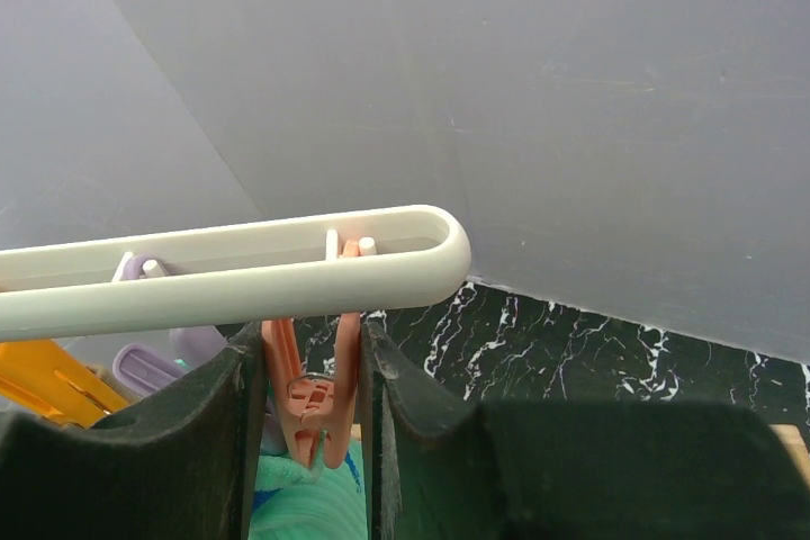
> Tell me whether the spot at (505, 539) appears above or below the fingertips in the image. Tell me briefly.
In the image, the spot at (505, 539) is below the fingertips.
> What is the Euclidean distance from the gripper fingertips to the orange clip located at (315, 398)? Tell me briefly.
Looks like 20 mm.
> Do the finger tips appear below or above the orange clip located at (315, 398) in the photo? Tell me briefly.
The finger tips appear above the orange clip located at (315, 398) in the photo.
